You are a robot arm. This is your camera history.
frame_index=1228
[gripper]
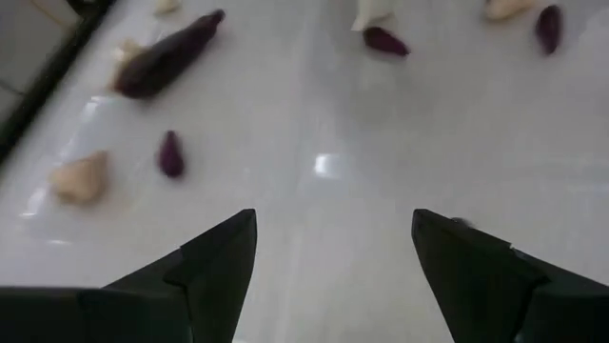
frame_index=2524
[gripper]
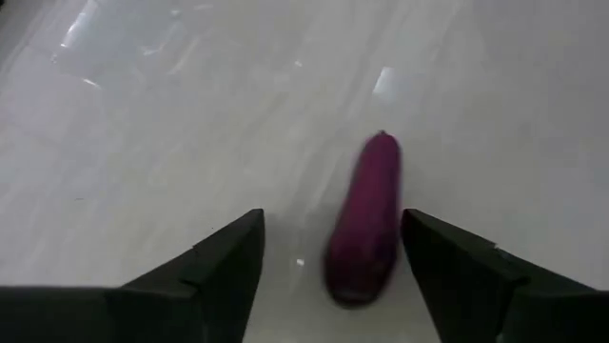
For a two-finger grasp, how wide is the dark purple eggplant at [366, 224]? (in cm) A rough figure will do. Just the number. 2
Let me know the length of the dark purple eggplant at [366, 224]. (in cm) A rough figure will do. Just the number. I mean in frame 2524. 6
